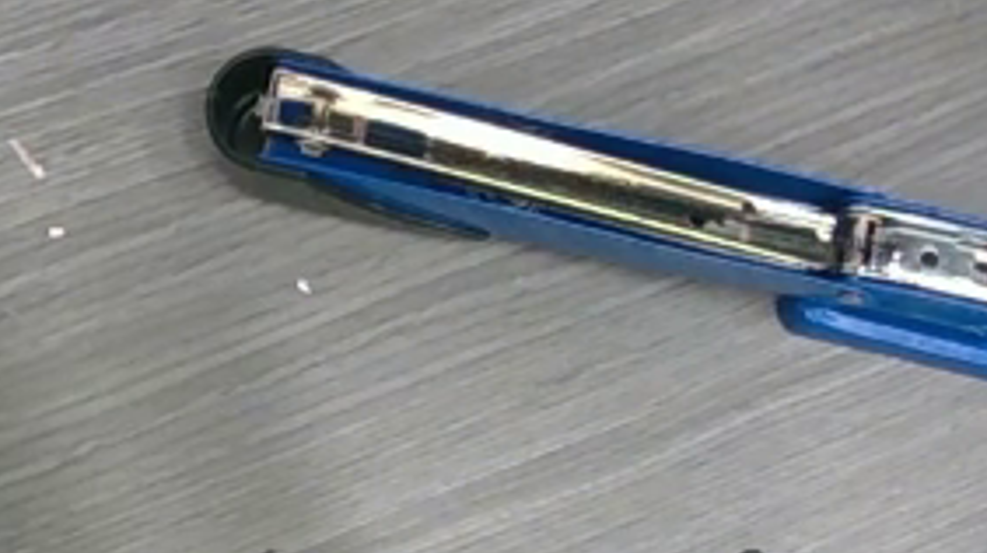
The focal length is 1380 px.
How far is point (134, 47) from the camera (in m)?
0.308
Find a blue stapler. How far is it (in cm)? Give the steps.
Location: (869, 271)
Endpoints: (804, 334), (839, 185)
Size in pixels = √((839 − 804)² + (334 − 185)²) = 153 px
True size ≈ 3.5 cm
Distance from the camera = focal length × true size ÷ size in pixels = 1380 × 3.5 ÷ 153 = 31.6 cm
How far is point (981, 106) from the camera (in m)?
0.332
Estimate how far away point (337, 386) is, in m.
0.306
